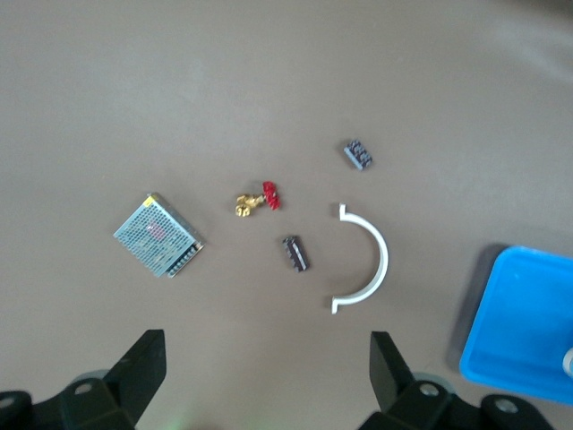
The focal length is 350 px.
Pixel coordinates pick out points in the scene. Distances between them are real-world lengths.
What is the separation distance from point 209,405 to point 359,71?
2.278 ft

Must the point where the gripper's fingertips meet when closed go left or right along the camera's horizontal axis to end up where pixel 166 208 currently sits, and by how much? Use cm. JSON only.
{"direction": "left", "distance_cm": 20.6}

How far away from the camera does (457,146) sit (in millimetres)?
602

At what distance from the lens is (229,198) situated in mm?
627

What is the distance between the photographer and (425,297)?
0.647 meters

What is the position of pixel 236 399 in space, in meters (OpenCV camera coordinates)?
(-0.105, 0.362, 0.691)

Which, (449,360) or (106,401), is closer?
(106,401)

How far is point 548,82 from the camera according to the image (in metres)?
0.582

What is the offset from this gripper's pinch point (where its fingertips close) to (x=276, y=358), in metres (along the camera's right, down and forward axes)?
(-0.015, 0.210, 0.510)

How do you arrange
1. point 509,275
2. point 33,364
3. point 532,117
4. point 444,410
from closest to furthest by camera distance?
point 444,410
point 532,117
point 509,275
point 33,364

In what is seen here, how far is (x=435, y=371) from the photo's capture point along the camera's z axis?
0.670 meters

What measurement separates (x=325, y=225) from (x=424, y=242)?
0.603 ft

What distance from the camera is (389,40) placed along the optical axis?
578 mm

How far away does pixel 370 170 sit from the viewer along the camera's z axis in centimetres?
61.2

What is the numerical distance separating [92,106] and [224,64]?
245 mm

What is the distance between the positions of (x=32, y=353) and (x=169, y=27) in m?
0.675

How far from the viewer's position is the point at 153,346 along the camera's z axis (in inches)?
5.44

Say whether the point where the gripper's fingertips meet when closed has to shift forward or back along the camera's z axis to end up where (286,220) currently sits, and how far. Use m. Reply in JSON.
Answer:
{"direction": "forward", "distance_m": 0.466}

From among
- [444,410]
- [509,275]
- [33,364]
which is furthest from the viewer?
[33,364]

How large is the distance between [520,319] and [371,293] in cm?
29.3

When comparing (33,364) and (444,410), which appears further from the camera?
(33,364)

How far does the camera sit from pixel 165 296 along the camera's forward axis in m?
0.660

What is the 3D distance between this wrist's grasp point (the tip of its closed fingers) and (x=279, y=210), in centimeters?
47.0

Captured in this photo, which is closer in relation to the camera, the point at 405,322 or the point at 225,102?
the point at 225,102

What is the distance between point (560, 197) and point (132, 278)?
2.609 feet

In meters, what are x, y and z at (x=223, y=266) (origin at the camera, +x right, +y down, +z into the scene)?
(-0.123, 0.089, 0.647)

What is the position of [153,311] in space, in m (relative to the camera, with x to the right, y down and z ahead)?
(-0.261, 0.178, 0.665)
